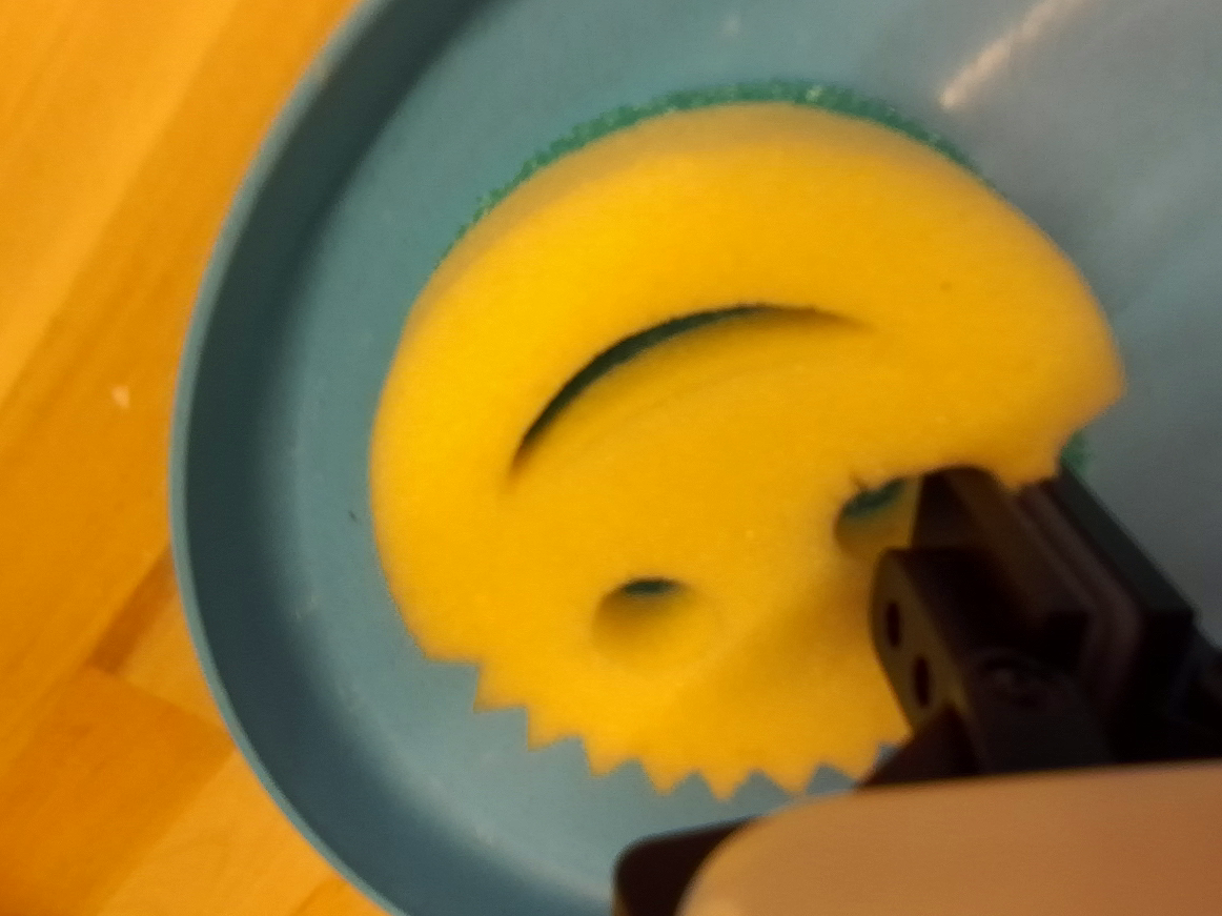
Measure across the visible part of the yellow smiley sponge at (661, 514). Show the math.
True size ≈ 9.6 cm
Edge pixels: (529, 724), (903, 132)
Apparent size = √((903 − 529)² + (724 − 132)²) = 700 px
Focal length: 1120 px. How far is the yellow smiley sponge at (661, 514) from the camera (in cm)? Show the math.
Depth = focal length × true size ÷ apparent size = 1120 × 9.6 ÷ 700 = 15.4 cm
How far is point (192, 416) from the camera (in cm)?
16.1
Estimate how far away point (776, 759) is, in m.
0.178
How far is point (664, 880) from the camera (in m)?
0.099
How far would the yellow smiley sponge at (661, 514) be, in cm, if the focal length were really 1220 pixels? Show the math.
Depth = focal length × true size ÷ apparent size = 1220 × 9.6 ÷ 700 = 16.7 cm
